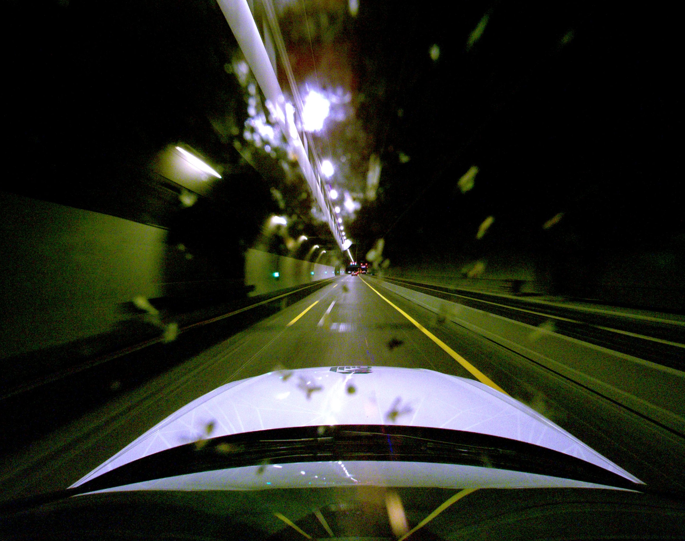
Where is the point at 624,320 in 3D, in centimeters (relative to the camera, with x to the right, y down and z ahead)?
(802, 146, 741)

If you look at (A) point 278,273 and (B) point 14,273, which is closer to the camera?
(B) point 14,273

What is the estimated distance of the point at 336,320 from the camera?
8100 millimetres

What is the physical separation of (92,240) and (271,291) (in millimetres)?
13964

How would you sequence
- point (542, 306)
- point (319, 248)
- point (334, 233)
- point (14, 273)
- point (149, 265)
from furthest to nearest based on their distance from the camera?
point (319, 248)
point (334, 233)
point (542, 306)
point (149, 265)
point (14, 273)

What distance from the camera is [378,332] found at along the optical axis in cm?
650

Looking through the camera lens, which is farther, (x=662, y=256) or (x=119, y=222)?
(x=662, y=256)

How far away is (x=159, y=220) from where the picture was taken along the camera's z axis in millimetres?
8257

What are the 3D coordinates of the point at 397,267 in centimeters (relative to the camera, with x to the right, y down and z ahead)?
(1163, -39, 5904)

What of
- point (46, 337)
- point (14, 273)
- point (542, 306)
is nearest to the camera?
point (14, 273)

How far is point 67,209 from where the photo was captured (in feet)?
18.5

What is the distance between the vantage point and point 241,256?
51.6 feet

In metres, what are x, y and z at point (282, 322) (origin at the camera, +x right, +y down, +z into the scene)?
(-2.01, 1.64, 7.95)

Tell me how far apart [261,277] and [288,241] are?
16.9 ft

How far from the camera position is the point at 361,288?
2377cm

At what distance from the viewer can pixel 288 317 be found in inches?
348

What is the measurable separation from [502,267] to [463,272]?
6.24 meters

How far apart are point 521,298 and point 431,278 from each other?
19.8 meters

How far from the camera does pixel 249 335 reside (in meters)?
6.35

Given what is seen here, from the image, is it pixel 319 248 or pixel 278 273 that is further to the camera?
pixel 319 248

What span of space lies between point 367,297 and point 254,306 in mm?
6396

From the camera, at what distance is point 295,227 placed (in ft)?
70.1

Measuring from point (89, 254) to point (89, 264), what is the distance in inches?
9.8
